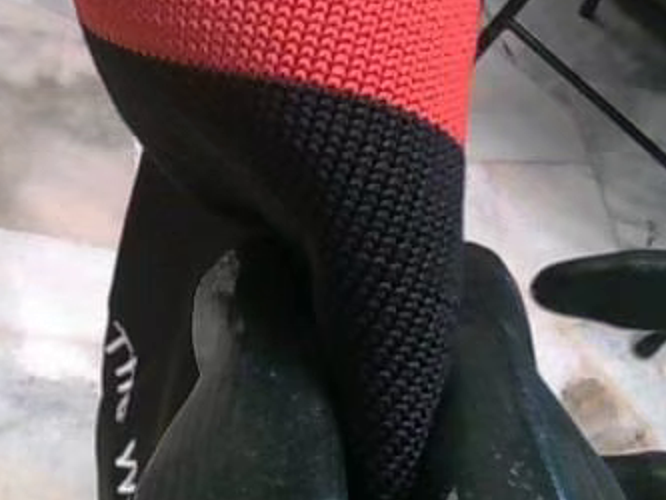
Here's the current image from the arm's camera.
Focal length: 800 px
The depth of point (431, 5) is 2.5 inches.
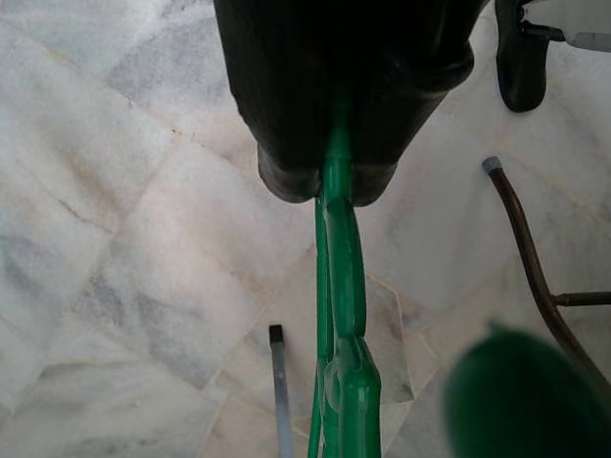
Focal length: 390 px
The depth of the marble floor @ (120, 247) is 24.8 inches.
